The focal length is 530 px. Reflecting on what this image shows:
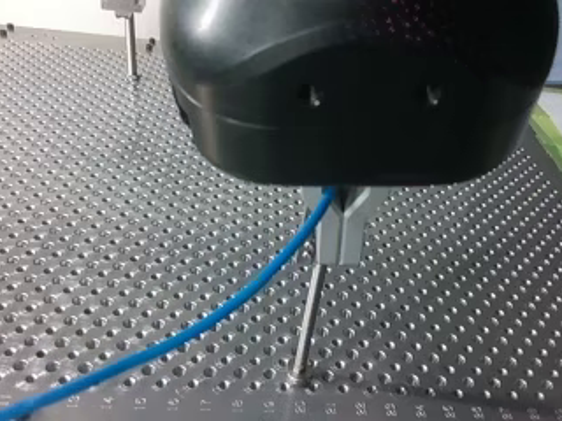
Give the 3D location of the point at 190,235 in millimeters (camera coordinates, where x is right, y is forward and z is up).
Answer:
(-79, 471, -22)

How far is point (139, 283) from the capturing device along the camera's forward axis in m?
0.419

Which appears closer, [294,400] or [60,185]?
[294,400]

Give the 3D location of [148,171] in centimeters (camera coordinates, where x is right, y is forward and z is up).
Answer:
(-13.5, 55.0, 4.0)

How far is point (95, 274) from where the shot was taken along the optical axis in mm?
419

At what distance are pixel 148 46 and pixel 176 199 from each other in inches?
16.41

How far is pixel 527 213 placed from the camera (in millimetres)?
562

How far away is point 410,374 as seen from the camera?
1.213ft

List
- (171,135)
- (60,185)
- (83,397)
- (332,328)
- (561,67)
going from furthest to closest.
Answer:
(561,67) → (171,135) → (60,185) → (332,328) → (83,397)

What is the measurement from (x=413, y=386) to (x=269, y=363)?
100 millimetres

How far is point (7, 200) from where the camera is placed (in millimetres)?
485

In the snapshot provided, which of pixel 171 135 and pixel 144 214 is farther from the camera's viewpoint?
pixel 171 135

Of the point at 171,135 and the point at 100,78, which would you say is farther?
the point at 100,78

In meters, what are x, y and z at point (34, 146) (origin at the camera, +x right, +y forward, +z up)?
(-0.255, 0.566, 0.066)

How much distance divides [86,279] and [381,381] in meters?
0.234

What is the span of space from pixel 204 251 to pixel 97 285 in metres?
0.089

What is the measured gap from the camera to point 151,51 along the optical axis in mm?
825

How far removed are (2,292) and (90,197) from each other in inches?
5.20

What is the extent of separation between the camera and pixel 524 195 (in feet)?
1.940

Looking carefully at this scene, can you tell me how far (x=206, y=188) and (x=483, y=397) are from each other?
315 millimetres

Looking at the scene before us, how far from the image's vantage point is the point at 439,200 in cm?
56.3

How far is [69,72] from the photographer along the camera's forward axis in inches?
28.61

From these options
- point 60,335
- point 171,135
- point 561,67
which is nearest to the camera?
point 60,335
